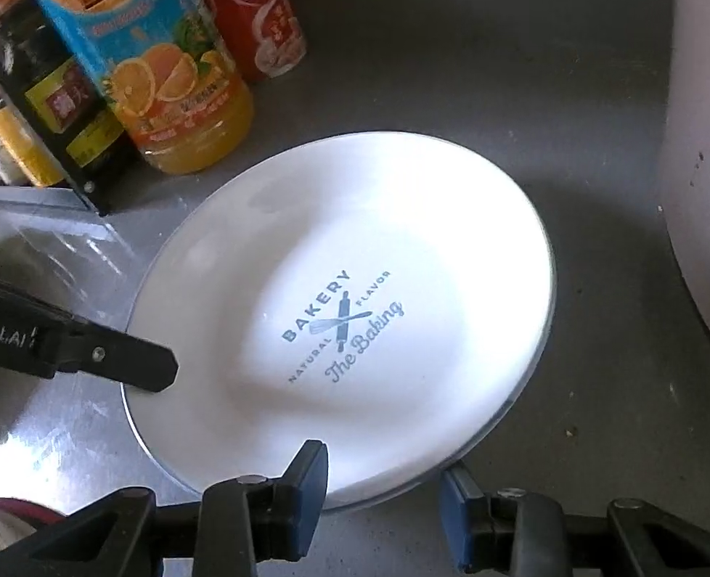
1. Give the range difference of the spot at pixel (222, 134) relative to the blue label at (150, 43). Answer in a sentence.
It's 64 mm farther away.
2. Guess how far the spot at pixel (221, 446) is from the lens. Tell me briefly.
Roughly 173 mm from the viewpoint.
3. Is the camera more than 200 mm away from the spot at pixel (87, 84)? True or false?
true
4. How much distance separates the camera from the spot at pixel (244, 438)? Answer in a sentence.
The depth is 176 mm.
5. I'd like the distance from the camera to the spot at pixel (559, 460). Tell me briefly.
About 175 mm from the camera.
